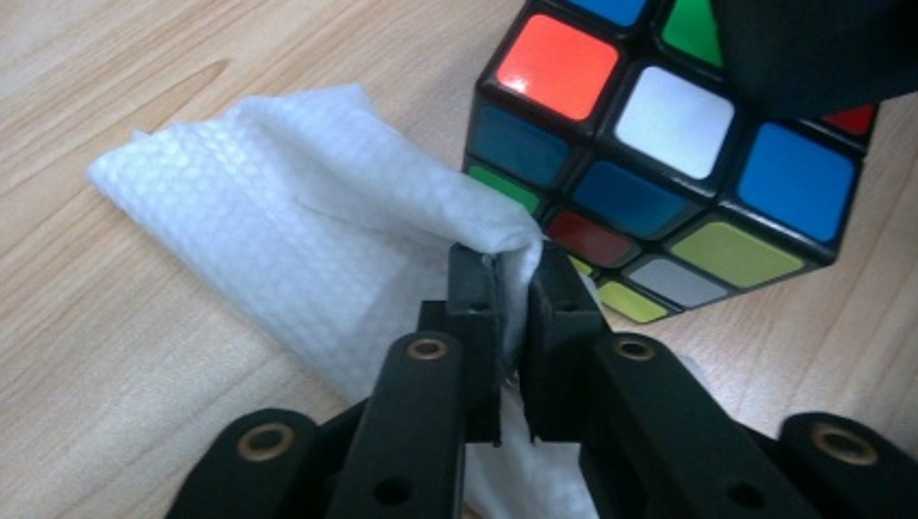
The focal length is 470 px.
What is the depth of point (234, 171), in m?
0.104
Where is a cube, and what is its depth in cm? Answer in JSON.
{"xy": [689, 195], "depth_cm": 6.5}
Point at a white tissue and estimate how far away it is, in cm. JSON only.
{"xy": [310, 213], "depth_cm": 10.3}
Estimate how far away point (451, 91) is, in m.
0.129
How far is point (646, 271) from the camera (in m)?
0.090
